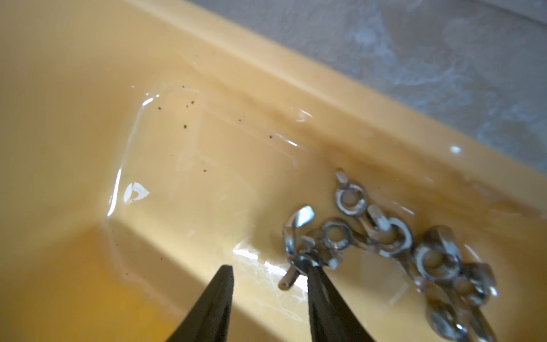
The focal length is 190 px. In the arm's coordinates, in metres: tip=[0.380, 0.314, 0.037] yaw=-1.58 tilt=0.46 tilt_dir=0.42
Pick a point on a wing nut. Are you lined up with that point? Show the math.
Wing nut: pixel (289, 242)
Where the gripper would land: (278, 259)
Offset right in the image: about 0.007 m
Offset up in the image: about 0.013 m
Image right, in the arm's axes = (cos(yaw), sin(yaw)) = (cos(-1.58), sin(-1.58)) = (-0.009, -1.000)
Image up, in the arm's axes = (-sin(yaw), cos(yaw)) = (1.000, -0.009)
Move = offset right * image right + offset up * image up = 0.007 * (-0.009, -1.000) + 0.013 * (1.000, -0.009) = (0.013, -0.007) m
New position = tip + move = (0.380, 0.314) + (0.013, -0.007) = (0.393, 0.307) m
Distance to move = sqrt(0.013^2 + (-0.007)^2) = 0.015 m
Lined up (within 0.02 m)? 0.015 < 0.02, so yes
